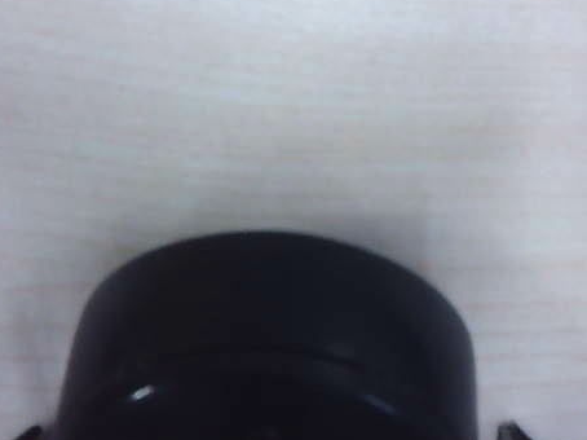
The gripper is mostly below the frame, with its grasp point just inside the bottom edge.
**Question:** In the tool frame, what's the up-or-down component of the offset to the black mouse at pixel 272,375 from the tool axis?
[A] up: 28 mm [B] down: 28 mm
**Answer:** [A] up: 28 mm

